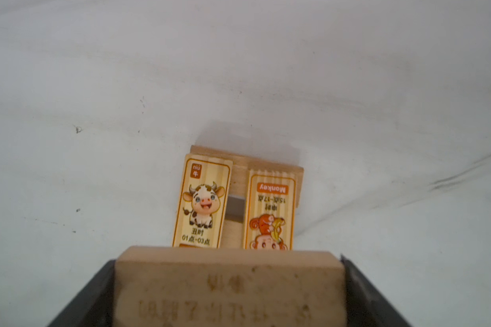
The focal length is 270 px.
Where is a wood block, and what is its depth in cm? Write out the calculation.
Location: (226, 297)
Edges: (114, 294), (345, 301)
Span in pixels = sqrt((345 - 114)^2 + (301 - 294)^2) = 231 px
Real span ≈ 7.4 cm
Distance = focal length * real span / span in pixels = 270 * 7.4 / 231 = 8.6 cm
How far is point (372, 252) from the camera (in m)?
0.182
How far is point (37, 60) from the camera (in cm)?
19.3
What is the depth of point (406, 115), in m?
0.187
